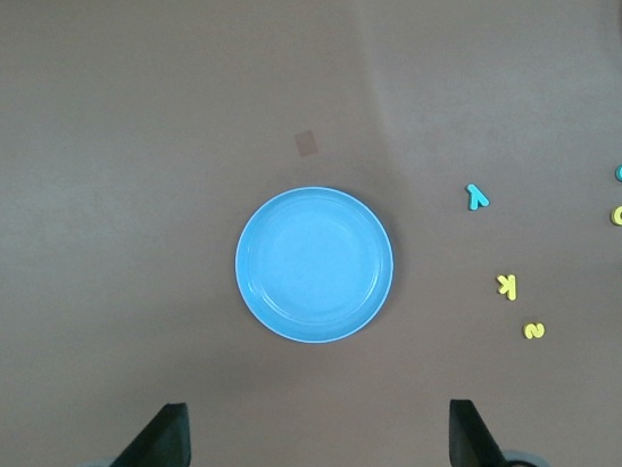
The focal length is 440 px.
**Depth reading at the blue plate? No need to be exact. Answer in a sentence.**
Its depth is about 0.57 meters.

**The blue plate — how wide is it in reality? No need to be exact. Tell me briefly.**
Roughly 0.20 meters.

